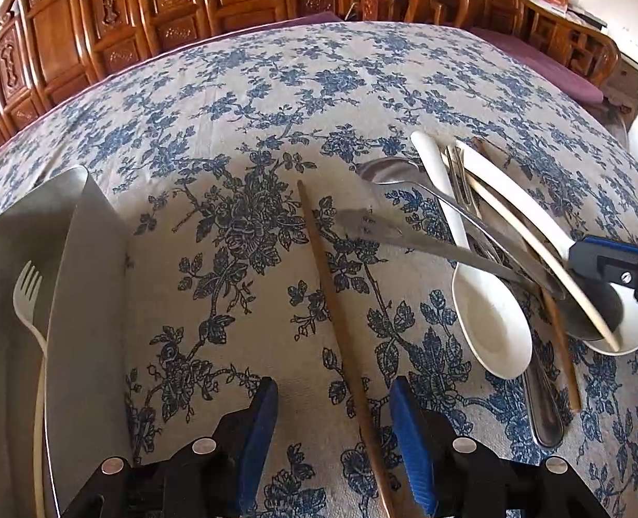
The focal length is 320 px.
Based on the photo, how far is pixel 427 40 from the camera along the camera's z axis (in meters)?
0.395

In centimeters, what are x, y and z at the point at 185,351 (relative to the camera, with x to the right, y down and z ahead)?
(-6.3, 4.1, 13.5)

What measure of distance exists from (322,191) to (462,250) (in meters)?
0.086

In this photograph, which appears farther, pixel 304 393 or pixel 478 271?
pixel 478 271

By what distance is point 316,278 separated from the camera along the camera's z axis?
6.02 inches

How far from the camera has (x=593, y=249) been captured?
121 mm

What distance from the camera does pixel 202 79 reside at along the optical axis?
319 mm

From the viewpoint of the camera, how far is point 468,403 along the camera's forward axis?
0.114 meters

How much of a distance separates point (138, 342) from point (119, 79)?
506mm

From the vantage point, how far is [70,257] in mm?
108

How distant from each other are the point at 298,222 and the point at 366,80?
203 millimetres

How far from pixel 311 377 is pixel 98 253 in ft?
0.403

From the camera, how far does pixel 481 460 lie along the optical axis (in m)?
0.058

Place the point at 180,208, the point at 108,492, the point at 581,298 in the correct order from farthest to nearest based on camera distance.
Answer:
the point at 180,208 > the point at 581,298 > the point at 108,492

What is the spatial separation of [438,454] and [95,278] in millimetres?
156

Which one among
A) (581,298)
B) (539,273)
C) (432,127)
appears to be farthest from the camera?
(432,127)

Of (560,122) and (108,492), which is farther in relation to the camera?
(560,122)

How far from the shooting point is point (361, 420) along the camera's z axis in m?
0.114

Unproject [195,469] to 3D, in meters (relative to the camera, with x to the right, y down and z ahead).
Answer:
(-0.031, 0.049, 0.060)

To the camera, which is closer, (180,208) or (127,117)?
(180,208)

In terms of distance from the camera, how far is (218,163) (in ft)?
0.688

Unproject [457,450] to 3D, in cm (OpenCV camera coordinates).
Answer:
(3.5, 4.7, 6.4)

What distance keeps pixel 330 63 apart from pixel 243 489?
383 millimetres
